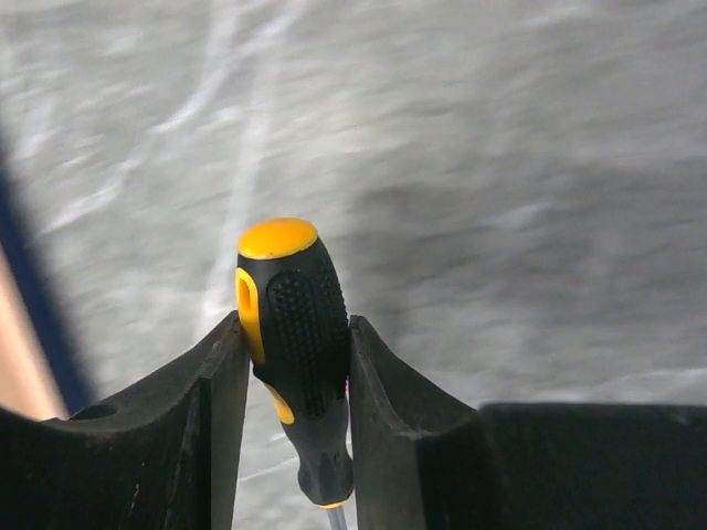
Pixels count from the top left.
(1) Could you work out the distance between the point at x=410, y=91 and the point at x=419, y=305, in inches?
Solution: 2.9 in
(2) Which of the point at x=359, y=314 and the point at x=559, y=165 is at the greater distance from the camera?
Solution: the point at x=359, y=314
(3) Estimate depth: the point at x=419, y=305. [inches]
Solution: 6.8 in
